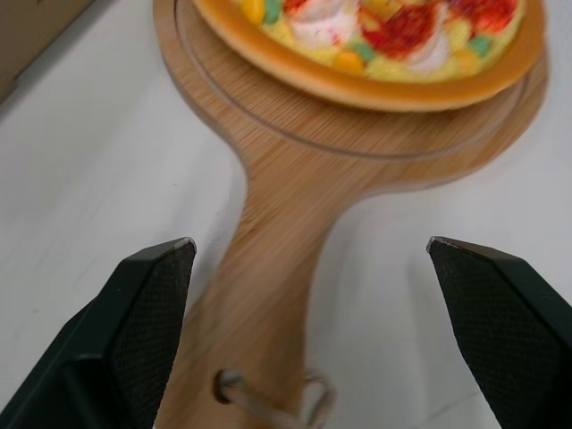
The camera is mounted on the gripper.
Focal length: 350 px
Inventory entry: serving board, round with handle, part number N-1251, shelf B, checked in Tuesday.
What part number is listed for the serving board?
N-1251
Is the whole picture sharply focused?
No, the picture looks somewhat soft and blurry in places.
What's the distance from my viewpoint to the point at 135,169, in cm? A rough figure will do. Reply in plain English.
The depth is 13 centimeters.
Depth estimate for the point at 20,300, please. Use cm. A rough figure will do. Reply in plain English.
That's 11 centimeters.
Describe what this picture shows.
A toy-like pizza sits on a round wooden paddle board with a cord through its handle, seen between two dark gripper fingers on a pale surface.
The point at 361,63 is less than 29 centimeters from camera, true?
Yes
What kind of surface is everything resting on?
A plain white or light grey surface
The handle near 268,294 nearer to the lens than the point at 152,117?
Yes
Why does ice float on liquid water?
Ice is less dense than liquid water because its molecules are spaced farther apart in a crystal structure.
